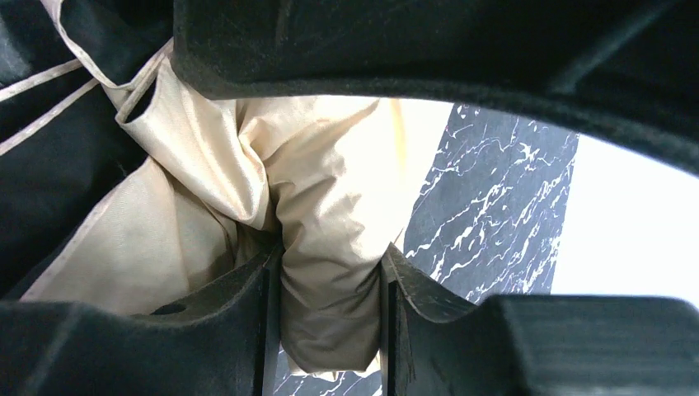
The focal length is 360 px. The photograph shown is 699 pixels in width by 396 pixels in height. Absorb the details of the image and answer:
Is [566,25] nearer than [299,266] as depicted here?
Yes

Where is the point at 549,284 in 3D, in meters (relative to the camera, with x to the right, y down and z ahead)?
(0.343, 0.142, 0.611)

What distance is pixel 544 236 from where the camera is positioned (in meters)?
0.502

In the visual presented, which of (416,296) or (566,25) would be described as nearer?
(566,25)

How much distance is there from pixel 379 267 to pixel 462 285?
241 mm

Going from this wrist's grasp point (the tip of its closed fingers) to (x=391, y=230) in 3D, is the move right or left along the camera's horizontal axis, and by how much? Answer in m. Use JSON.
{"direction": "right", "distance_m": 0.021}

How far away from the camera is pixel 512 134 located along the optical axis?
1.078 ft

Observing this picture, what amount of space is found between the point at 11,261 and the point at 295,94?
92 millimetres

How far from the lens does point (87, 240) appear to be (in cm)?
9.6

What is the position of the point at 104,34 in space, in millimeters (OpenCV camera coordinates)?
(-66, -45, 95)

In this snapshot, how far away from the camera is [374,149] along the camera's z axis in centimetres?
10.4

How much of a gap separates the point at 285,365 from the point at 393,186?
122 mm

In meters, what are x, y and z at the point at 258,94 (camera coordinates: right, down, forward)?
(-0.019, -0.022, 0.075)

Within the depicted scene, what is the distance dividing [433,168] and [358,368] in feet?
0.506

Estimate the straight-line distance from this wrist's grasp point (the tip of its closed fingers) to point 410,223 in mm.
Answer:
102

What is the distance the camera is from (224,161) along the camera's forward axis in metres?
0.099

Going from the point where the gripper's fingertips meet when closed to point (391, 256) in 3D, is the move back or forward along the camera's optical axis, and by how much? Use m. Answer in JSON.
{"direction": "back", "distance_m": 0.034}

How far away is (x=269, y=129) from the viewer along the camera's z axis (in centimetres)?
9.8

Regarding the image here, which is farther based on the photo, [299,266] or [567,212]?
[567,212]

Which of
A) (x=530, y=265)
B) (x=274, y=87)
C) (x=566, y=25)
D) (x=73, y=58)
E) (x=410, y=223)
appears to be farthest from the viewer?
(x=530, y=265)

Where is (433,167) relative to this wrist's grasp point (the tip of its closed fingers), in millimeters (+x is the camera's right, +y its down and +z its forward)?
(65, -41, 92)

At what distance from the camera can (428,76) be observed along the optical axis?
0.164 ft

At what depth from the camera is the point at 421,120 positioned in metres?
0.111

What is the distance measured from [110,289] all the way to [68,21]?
7.2 cm

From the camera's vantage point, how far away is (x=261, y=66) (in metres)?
0.069

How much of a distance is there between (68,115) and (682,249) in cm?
67.5

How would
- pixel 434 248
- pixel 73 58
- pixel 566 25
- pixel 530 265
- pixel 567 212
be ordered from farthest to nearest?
1. pixel 567 212
2. pixel 530 265
3. pixel 434 248
4. pixel 73 58
5. pixel 566 25
